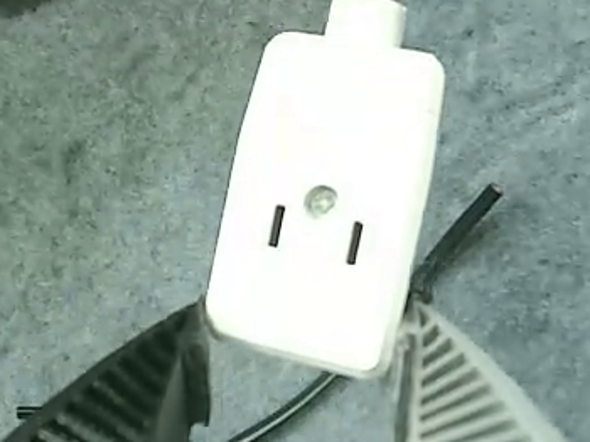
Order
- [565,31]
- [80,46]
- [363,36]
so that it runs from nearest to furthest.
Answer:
[363,36] → [565,31] → [80,46]

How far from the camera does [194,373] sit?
0.380 feet

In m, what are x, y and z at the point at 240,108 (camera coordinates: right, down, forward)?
(-0.017, -0.034, 0.231)

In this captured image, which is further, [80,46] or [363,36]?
[80,46]

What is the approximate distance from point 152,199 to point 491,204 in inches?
4.03

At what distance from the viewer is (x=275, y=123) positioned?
12.0cm

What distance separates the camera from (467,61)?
8.58 inches

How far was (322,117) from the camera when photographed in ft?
0.393

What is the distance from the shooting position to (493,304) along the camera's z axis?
225 millimetres

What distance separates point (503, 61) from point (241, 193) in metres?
0.123

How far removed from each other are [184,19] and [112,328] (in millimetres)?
101

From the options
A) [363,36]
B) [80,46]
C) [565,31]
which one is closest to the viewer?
[363,36]

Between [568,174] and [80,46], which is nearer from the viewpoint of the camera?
[568,174]

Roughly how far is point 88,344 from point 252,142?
0.495ft

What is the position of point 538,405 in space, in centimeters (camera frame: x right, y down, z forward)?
(7.0, 5.3, 22.6)

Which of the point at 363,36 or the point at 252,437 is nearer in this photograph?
the point at 363,36

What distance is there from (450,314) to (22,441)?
0.511ft

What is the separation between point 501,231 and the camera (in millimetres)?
222

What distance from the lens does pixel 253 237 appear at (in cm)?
12.0

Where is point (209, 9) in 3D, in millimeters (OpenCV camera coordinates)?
(-26, -64, 229)

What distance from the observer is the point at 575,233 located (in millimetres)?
218

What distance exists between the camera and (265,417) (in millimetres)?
240

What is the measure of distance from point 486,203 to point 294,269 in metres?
0.114
